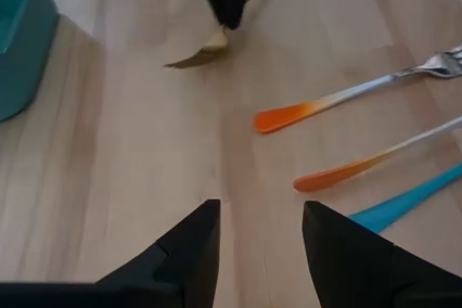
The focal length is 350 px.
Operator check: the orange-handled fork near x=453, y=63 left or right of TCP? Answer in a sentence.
To center on the orange-handled fork near x=453, y=63, the arm must translate right.
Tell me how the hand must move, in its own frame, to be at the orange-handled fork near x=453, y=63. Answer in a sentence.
In the tool frame, the offset from the fingertips to the orange-handled fork near x=453, y=63 is 5.1 in right, 1.5 in up and 5.4 in forward.
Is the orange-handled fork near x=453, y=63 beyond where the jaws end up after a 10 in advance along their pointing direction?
No.
